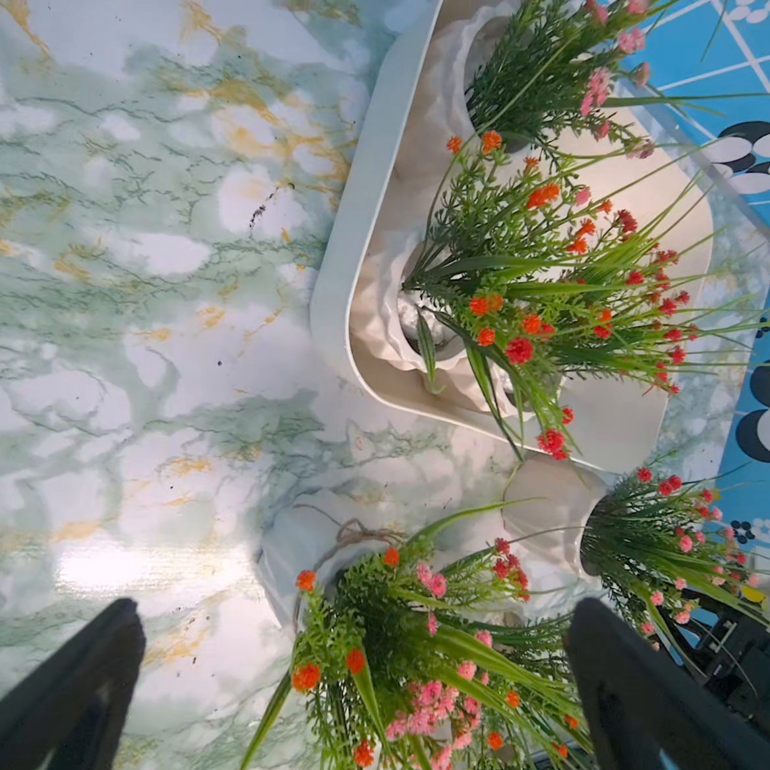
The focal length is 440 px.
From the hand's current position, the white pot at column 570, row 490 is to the right.
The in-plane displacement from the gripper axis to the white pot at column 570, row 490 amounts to 205 mm right and 186 mm down.
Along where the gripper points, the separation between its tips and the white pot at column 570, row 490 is 254 mm.
